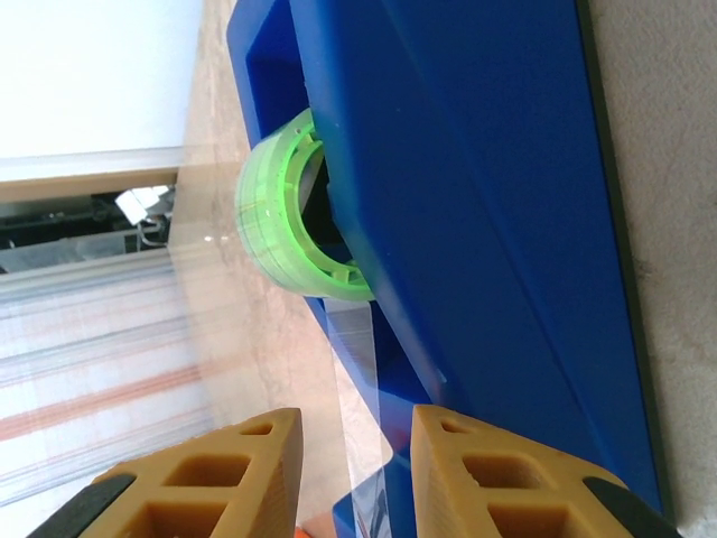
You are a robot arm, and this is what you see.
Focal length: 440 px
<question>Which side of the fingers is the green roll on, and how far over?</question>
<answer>left by 1 centimetre</answer>
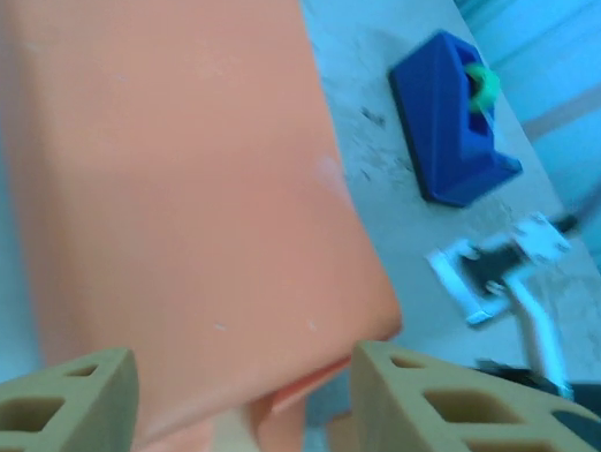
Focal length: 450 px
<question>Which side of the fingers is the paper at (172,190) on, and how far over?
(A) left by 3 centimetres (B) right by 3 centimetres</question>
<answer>A</answer>
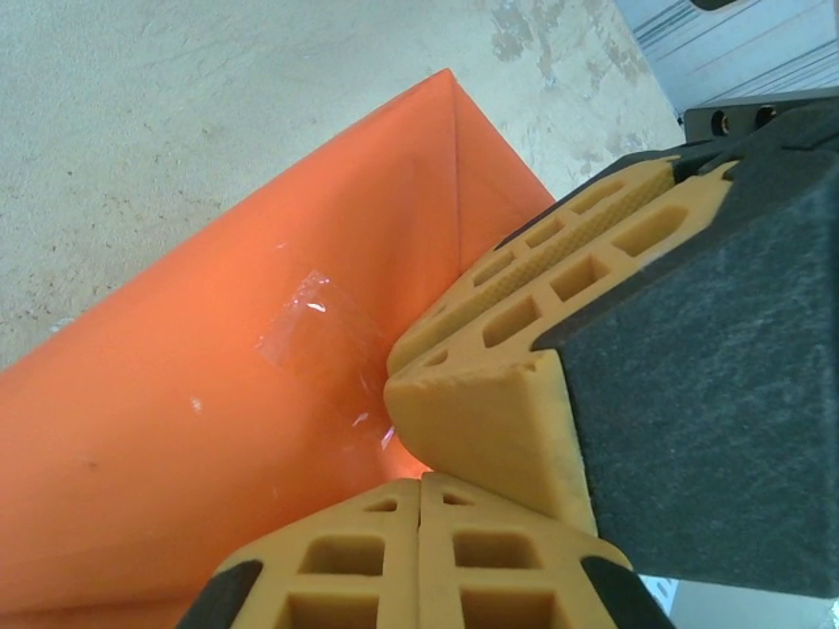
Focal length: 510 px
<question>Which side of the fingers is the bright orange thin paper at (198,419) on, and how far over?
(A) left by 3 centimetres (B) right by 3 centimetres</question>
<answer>A</answer>
